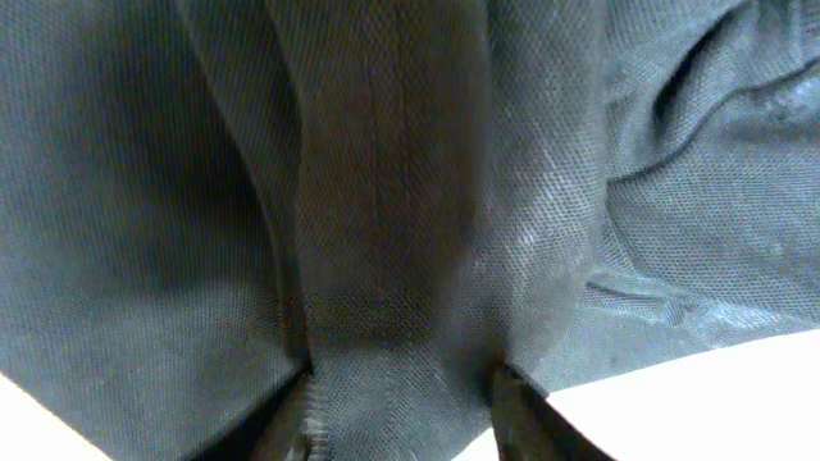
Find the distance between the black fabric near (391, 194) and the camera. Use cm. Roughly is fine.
About 7 cm.
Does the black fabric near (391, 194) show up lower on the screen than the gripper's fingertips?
No.
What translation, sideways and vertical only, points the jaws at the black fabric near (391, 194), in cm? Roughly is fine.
Left 0 cm and up 5 cm.
